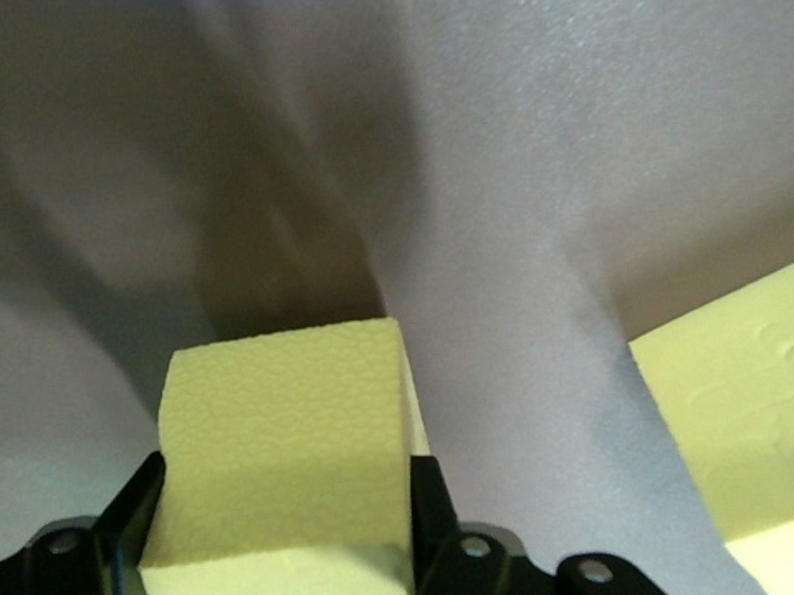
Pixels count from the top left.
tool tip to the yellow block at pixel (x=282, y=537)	0.05 metres.
